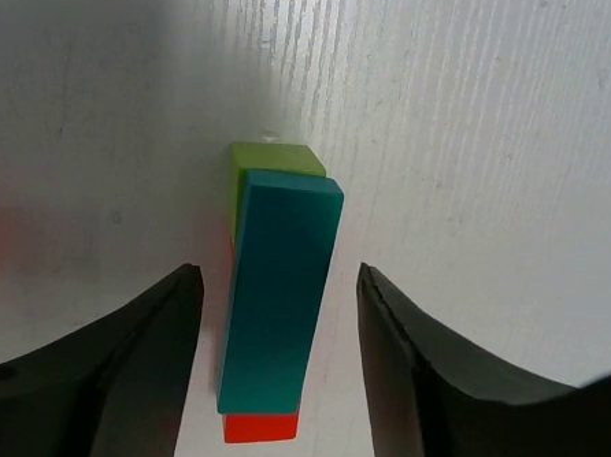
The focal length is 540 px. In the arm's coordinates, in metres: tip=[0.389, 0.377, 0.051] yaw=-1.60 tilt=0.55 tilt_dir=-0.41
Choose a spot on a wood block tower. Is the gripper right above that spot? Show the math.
Wood block tower: pixel (278, 292)
Where the gripper would land: (279, 277)
Offset right in the picture: about -0.001 m
Offset up in the picture: about -0.002 m
Picture right, in the arm's axes = (cos(yaw), sin(yaw)) = (cos(-1.60), sin(-1.60)) = (-0.029, -1.000)
Picture up, in the arm's axes = (-sin(yaw), cos(yaw)) = (1.000, -0.029)
Move = offset right * picture right + offset up * picture up = -0.001 * (-0.029, -1.000) + (-0.002) * (1.000, -0.029) = (-0.002, 0.001) m
New position = tip + move = (0.389, 0.377) + (-0.002, 0.001) = (0.387, 0.378) m
Length of the move = sqrt((-0.002)^2 + 0.001^2) = 0.002 m
Lined up (within 0.02 m)? 0.002 < 0.02, so yes
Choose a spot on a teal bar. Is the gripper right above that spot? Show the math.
Teal bar: pixel (281, 257)
Where the gripper would land: (279, 277)
Offset right in the picture: about 0.001 m
Offset up in the picture: about 0.008 m
Picture right, in the arm's axes = (cos(yaw), sin(yaw)) = (cos(-1.60), sin(-1.60)) = (-0.029, -1.000)
Picture up, in the arm's axes = (-sin(yaw), cos(yaw)) = (1.000, -0.029)
Move = offset right * picture right + offset up * picture up = 0.001 * (-0.029, -1.000) + 0.008 * (1.000, -0.029) = (0.008, -0.001) m
New position = tip + move = (0.389, 0.377) + (0.008, -0.001) = (0.397, 0.376) m
Length of the move = sqrt(0.008^2 + (-0.001)^2) = 0.008 m
Lined up (within 0.02 m)? 0.008 < 0.02, so yes
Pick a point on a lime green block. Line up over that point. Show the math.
Lime green block: pixel (267, 162)
Where the gripper would land: (279, 277)
Offset right in the picture: about 0.000 m
Offset up in the picture: about 0.029 m
Picture right, in the arm's axes = (cos(yaw), sin(yaw)) = (cos(-1.60), sin(-1.60)) = (-0.029, -1.000)
Picture up, in the arm's axes = (-sin(yaw), cos(yaw)) = (1.000, -0.029)
Move = offset right * picture right + offset up * picture up = 0.000 * (-0.029, -1.000) + 0.029 * (1.000, -0.029) = (0.029, -0.001) m
New position = tip + move = (0.389, 0.377) + (0.029, -0.001) = (0.418, 0.376) m
Length of the move = sqrt(0.029^2 + (-0.001)^2) = 0.029 m
Lined up before moving (within 0.02 m)? 0.029 >= 0.02, so no
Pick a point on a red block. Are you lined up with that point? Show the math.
Red block: pixel (260, 427)
Where the gripper would land: (279, 277)
Offset right in the picture: about -0.004 m
Offset up in the picture: about -0.063 m
Picture right, in the arm's axes = (cos(yaw), sin(yaw)) = (cos(-1.60), sin(-1.60)) = (-0.029, -1.000)
Picture up, in the arm's axes = (-sin(yaw), cos(yaw)) = (1.000, -0.029)
Move = offset right * picture right + offset up * picture up = -0.004 * (-0.029, -1.000) + (-0.063) * (1.000, -0.029) = (-0.063, 0.006) m
New position = tip + move = (0.389, 0.377) + (-0.063, 0.006) = (0.326, 0.383) m
Length of the move = sqrt((-0.063)^2 + 0.006^2) = 0.063 m
Lined up (within 0.02 m)? 0.063 >= 0.02, so no
